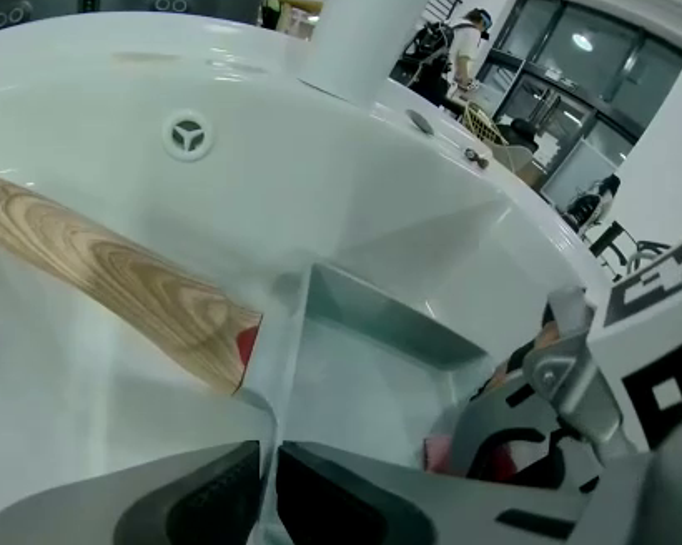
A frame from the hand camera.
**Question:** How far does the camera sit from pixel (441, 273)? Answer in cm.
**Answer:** It's about 27.2 centimetres away.

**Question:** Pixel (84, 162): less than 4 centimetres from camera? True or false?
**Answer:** False.

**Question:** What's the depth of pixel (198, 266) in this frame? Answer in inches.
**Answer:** Maybe 6.2 inches.

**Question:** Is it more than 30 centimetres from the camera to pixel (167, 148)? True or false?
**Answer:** False.

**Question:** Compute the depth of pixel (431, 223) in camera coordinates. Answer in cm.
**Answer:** It's 22.7 centimetres away.

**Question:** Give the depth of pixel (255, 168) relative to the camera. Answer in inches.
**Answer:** The depth is 5.5 inches.

